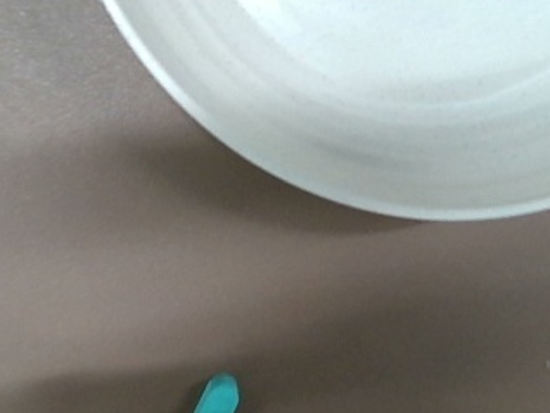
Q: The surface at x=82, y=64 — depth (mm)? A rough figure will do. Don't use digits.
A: One hundred eighty-one millimetres
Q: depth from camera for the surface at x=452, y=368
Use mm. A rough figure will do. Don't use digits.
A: Two hundred nine millimetres
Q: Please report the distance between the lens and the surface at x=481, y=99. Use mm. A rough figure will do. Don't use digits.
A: One hundred ninety-three millimetres
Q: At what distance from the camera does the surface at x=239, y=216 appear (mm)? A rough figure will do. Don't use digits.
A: One hundred ninety-three millimetres
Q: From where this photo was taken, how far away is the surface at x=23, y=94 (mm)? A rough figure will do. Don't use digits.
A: One hundred eighty millimetres
